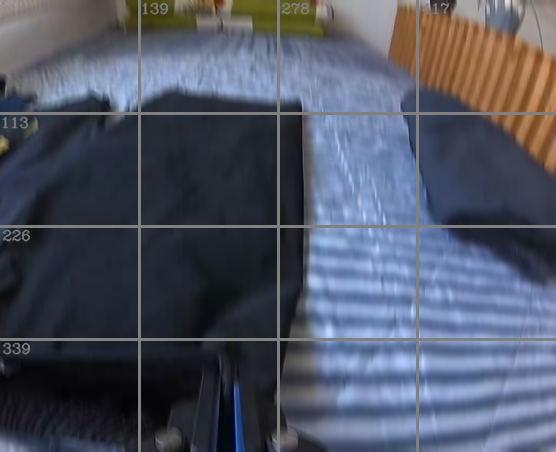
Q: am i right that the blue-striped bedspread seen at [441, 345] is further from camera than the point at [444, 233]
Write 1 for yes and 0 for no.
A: 0
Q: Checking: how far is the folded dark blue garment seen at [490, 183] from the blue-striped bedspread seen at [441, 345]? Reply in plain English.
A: Roughly 17.1 cm in a straight line.
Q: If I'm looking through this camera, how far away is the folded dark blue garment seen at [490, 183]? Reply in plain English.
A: The camera is 27.7 cm from the folded dark blue garment seen at [490, 183].
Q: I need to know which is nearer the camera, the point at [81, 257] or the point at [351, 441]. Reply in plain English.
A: Closer: the point at [351, 441]
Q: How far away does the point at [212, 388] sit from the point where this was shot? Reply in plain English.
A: Roughly 9.7 cm from the viewpoint.
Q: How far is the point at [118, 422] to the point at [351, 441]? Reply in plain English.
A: Roughly 12.3 cm.
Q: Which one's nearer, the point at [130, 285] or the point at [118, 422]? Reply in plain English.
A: the point at [118, 422]
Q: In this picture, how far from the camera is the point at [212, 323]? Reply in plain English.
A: 19.3 cm, roughly.
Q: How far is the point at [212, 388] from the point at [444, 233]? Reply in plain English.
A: About 28.6 cm.
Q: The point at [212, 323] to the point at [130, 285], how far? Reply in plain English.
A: Approximately 6.1 cm.
